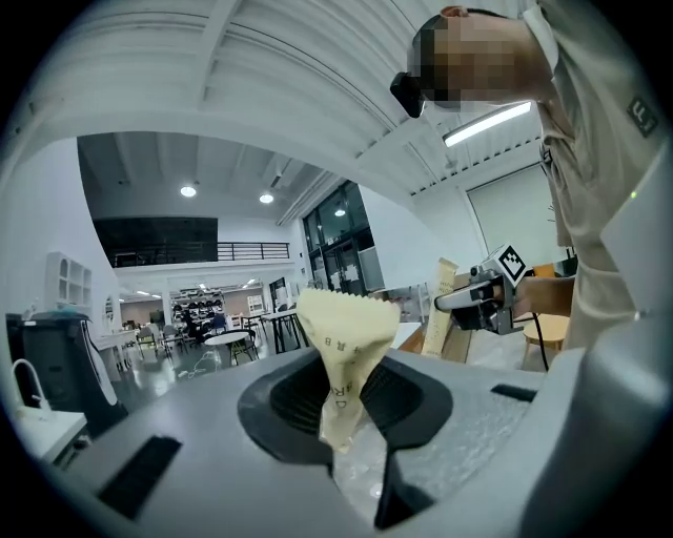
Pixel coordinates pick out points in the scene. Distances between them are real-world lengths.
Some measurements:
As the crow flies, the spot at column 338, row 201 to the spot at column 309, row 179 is 1.4 m.
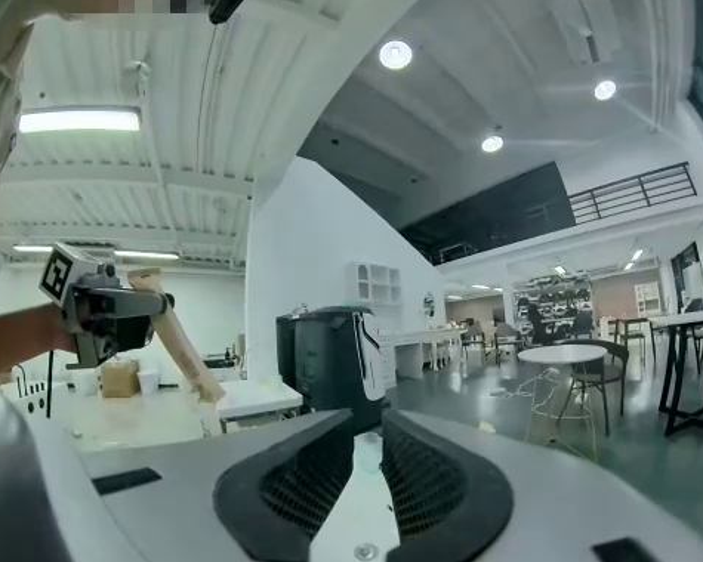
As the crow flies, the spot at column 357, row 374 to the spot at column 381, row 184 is 7.3 m.
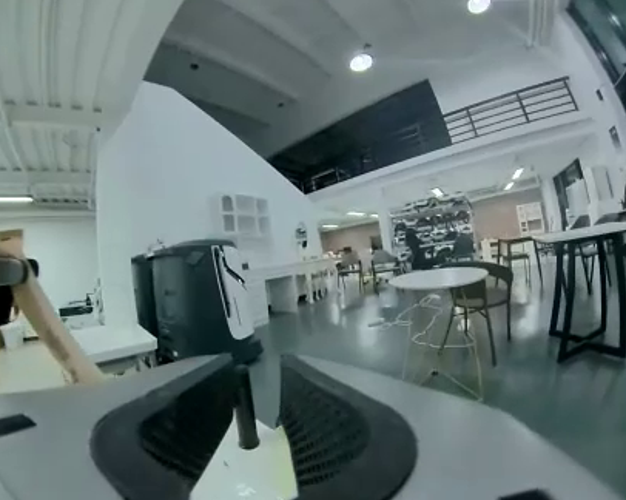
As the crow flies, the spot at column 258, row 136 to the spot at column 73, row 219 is 6.7 m.
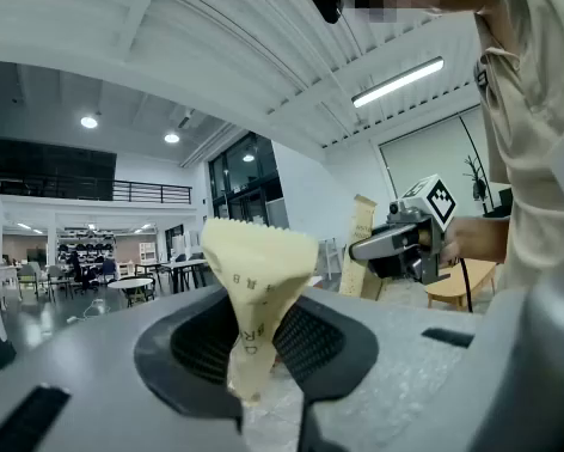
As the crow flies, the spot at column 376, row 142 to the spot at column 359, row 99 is 1.9 m.
